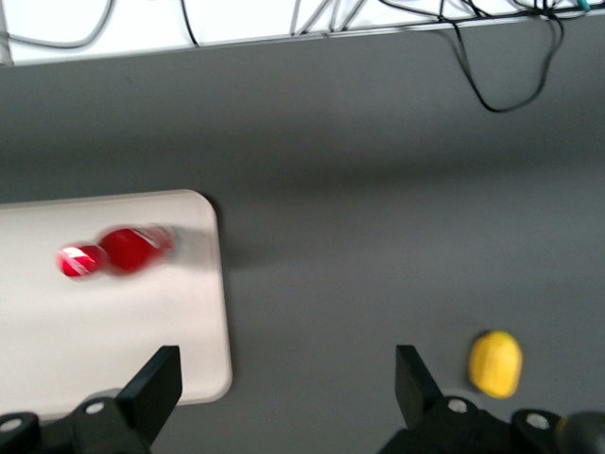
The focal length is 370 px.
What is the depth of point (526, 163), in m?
0.489
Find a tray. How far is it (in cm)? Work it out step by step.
Position in the image: (104, 340)
Edges: (100, 197), (115, 387)
Apparent size = √((115 − 100)² + (387 − 197)²) = 191 px
Physical size ≈ 24.2 cm
Depth = focal length × physical size / apparent size = 370 × 24.2 / 191 = 46.9 cm
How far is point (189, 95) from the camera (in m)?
0.460
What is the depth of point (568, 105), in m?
0.491
